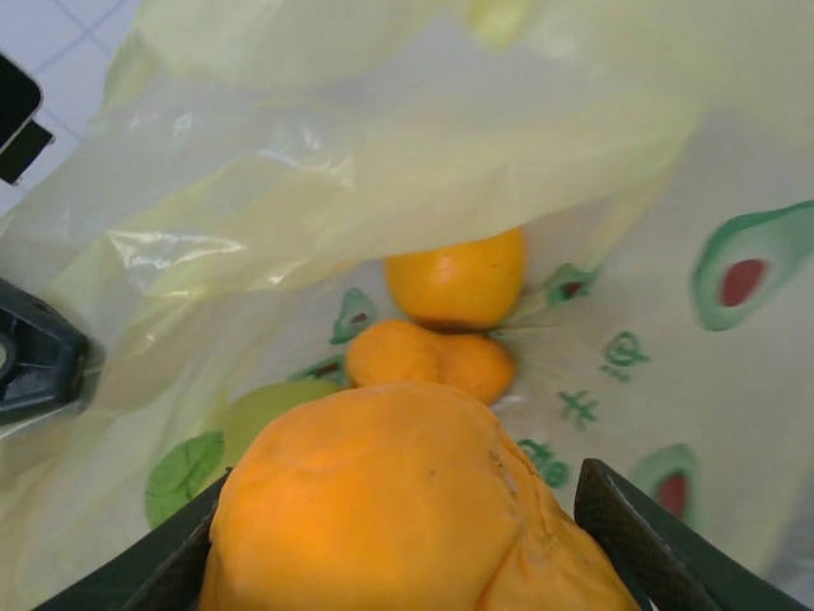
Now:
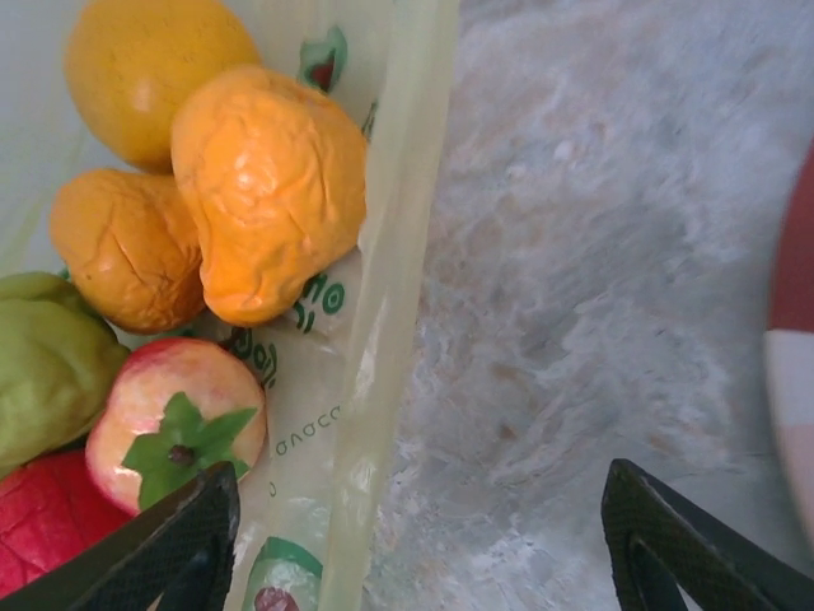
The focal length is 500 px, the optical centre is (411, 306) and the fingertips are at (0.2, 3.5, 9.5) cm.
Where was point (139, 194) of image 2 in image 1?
[431, 351]
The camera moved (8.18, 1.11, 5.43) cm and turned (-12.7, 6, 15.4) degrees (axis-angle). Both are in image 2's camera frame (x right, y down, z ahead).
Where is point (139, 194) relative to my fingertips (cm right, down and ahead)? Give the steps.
Same point in image 1: (431, 351)
Lens distortion: small
Without the rotation = (431, 351) rotated by (12.7, -6, -15.4) degrees = (375, 241)
Shift in x = 375 - 139 = 236 px
Pixels from centre = 375 - 411 = -36 px
Depth = (focal length * move right - pixels from centre * move ahead) / shift = (500 * 8.18 - (-36) * 5.43) / 236 = (4090 - (-195.48)) / 236 = 4285.48 / 236 = 18.2 cm
Right of the camera ~ -10.1 cm
Down from the camera ~ -4.1 cm
From the fingertips = (right, down, depth) - fingertips = (-10.1, -4.1, 18.2) - (0.2, 3.5, 9.5) = (-10.3, -7.6, 8.7) cm
Between the fingers? no
